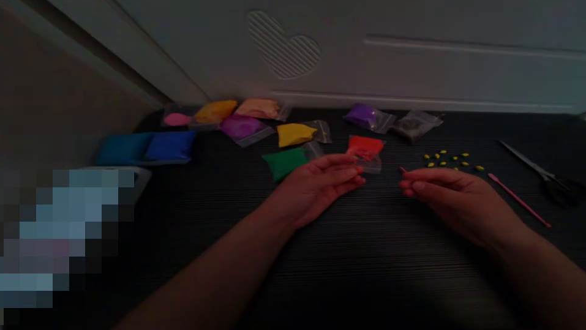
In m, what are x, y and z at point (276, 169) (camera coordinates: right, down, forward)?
(-0.018, 0.007, 0.277)

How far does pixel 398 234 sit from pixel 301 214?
0.132 m

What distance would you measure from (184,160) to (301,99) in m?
0.200

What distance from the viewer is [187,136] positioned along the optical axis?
0.338 metres

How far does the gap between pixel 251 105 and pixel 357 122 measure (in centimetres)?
16.8

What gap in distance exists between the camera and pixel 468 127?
0.248 m

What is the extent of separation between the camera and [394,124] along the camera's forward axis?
27.4 centimetres

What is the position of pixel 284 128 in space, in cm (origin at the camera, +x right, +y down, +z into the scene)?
(-1.0, -7.4, 31.4)

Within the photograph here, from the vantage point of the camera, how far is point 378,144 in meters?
0.263

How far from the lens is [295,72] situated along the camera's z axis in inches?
11.00

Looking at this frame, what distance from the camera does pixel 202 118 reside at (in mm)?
329

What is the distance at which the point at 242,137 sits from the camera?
32.4 centimetres

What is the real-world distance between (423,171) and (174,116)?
0.377 m

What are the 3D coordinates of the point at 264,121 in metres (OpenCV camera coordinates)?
(-0.040, -0.090, 0.333)

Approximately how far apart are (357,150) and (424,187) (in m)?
0.127

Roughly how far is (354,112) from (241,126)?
176mm

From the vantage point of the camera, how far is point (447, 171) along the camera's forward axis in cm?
14.8

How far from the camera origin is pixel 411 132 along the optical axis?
0.260 meters
